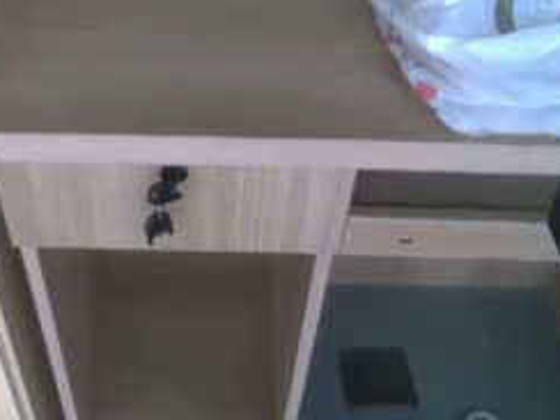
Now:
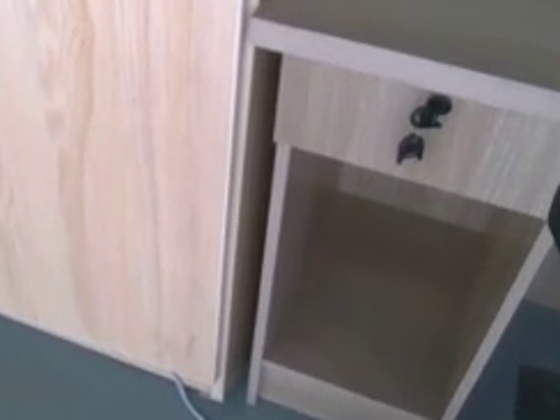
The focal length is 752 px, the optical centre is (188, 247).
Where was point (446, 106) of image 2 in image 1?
[182, 174]
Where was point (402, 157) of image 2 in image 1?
[153, 235]
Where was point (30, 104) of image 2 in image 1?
out of view
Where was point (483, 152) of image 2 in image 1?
[234, 210]
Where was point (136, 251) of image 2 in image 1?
out of view
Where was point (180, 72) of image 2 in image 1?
out of view
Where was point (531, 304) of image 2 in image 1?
[331, 287]
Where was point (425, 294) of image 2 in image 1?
[230, 316]
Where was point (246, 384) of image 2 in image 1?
out of view
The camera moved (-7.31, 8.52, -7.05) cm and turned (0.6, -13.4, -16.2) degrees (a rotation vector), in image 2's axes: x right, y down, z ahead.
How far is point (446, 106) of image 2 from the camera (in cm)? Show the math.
Same point in image 1: (182, 174)
Lens distortion: small
Corrected for the turn = (182, 174) rotated by (-0.6, 13.4, 16.2) degrees = (379, 206)
Disparity in y = 206 − 106 = 100 px
Pixels from centre = 206 − 247 = -41 px
Depth = (focal length × move down − pixels from centre × move ahead) / disparity = (752 × 8.52 − (-41) × (-7.05)) / 100 = (6407.04 − 289.05) / 100 = 6117.99 / 100 = 61.2 cm
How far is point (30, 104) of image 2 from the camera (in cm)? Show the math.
Same point in image 1: out of view, so can't triangulate
Estimated depth ≈ 76.3 cm
